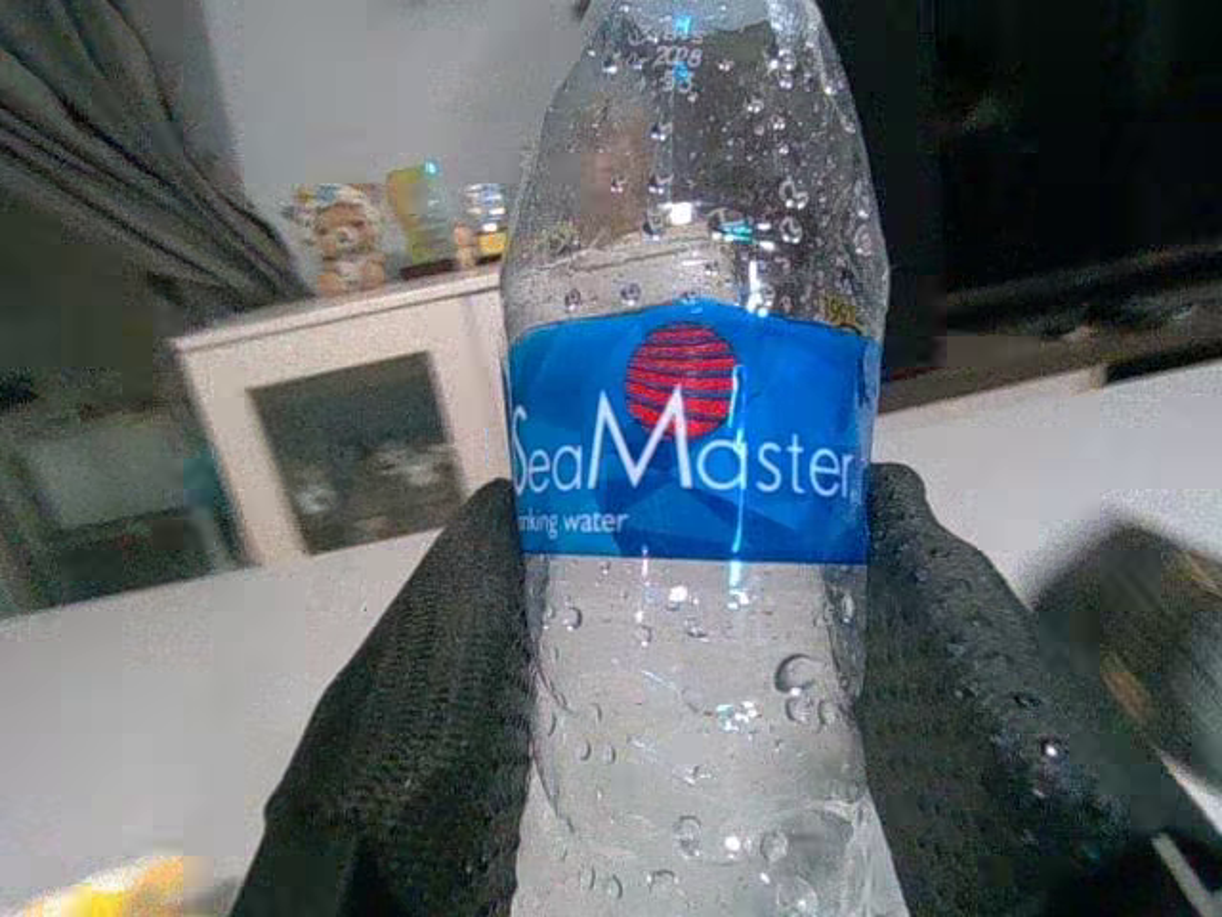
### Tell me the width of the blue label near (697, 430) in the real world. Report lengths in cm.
2.6

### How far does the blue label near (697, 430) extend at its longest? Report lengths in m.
0.041

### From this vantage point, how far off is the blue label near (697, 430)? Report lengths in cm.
7.7

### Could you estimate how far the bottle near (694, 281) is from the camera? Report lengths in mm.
81

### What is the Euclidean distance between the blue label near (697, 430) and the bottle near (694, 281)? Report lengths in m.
0.016

